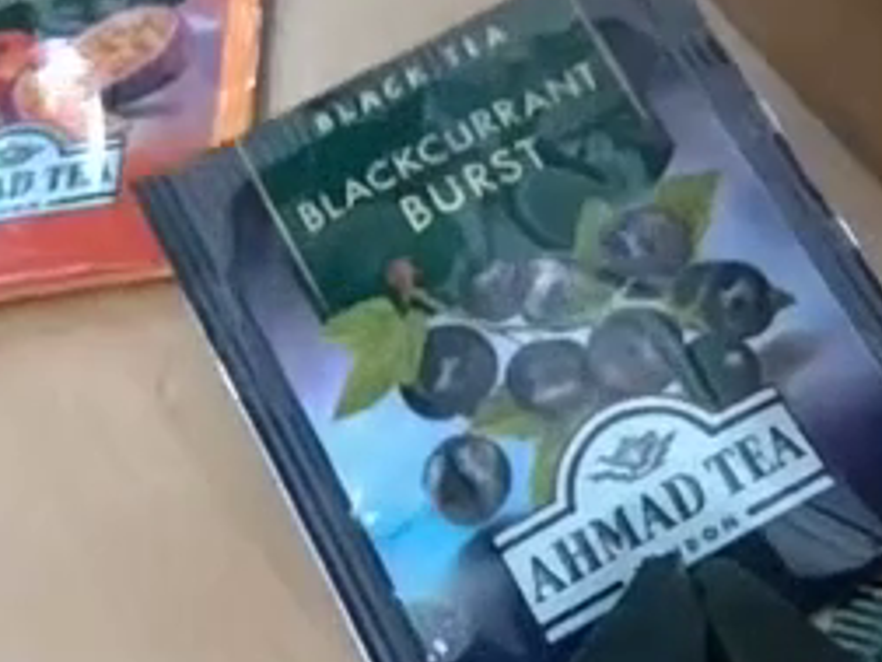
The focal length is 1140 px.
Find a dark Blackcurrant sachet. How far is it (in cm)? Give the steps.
Location: (579, 366)
Edges: (287, 492), (834, 217)
Apparent size = √((834 - 287)² + (492 - 217)²) = 612 px
Actual size ≈ 6.5 cm
Distance from the camera = focal length × actual size / apparent size = 1140 × 6.5 / 612 = 12.1 cm
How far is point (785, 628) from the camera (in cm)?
9.0
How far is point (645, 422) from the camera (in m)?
0.117
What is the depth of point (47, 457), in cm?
13.8
